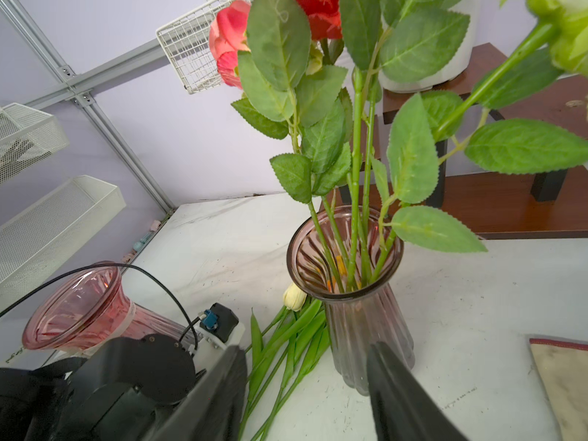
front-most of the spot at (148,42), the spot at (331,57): spot at (331,57)
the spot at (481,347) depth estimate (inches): 12
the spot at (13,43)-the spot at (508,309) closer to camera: spot at (508,309)
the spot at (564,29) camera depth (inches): 4
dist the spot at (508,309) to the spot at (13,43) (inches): 42
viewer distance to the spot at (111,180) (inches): 30
